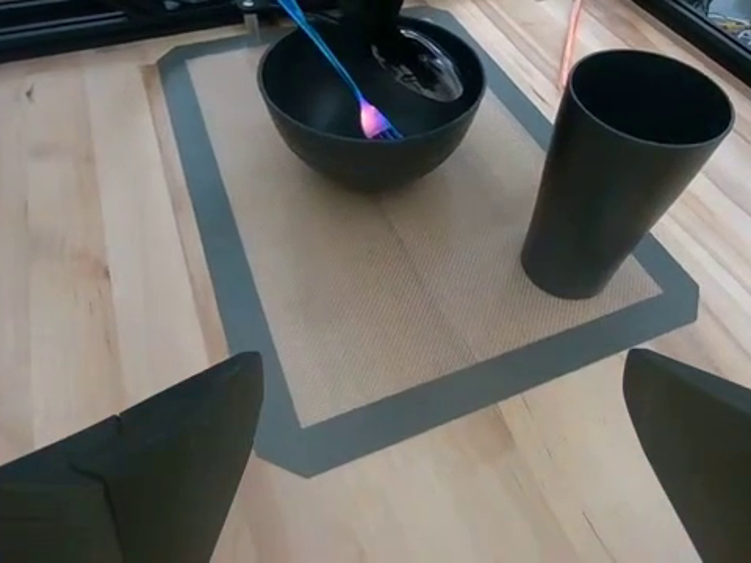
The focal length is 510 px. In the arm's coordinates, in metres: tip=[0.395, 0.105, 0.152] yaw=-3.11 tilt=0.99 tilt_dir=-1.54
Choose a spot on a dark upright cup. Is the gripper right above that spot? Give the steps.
Dark upright cup: at (623, 174)
Spot straight below the gripper: (418, 529)
Error right in the picture ≈ 0.091 m
Error up in the picture ≈ 0.130 m
Picture right, in the arm's axes = (cos(yaw), sin(yaw)) = (cos(-3.11), sin(-3.11)) = (-1.000, -0.032)
Picture up, in the arm's axes = (-sin(yaw), cos(yaw)) = (0.032, -1.000)
Move = error right × picture right + error up × picture up = 0.091 × (-1.000, -0.032) + 0.130 × (0.032, -1.000) = (-0.087, -0.133) m
Target = tip + move = (0.395, 0.105) + (-0.087, -0.133) = (0.308, -0.028) m
Distance to move = √((-0.087)² + (-0.133)²) = 0.159 m
Lined up (within 0.02 m)? 0.159 ≥ 0.02, so no
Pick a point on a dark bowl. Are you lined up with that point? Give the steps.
Dark bowl: at (313, 149)
Spot straight below the gripper: (418, 529)
Error right in the picture ≈ -0.064 m
Error up in the picture ≈ 0.198 m
Picture right, in the arm's axes = (cos(yaw), sin(yaw)) = (cos(-3.11), sin(-3.11)) = (-1.000, -0.032)
Picture up, in the arm's axes = (-sin(yaw), cos(yaw)) = (0.032, -1.000)
Move = error right × picture right + error up × picture up = -0.064 × (-1.000, -0.032) + 0.198 × (0.032, -1.000) = (0.070, -0.196) m
Target = tip + move = (0.395, 0.105) + (0.070, -0.196) = (0.465, -0.091) m
Distance to move = √(0.070² + (-0.196)²) = 0.208 m
Lined up (within 0.02 m)? 0.208 ≥ 0.02, so no
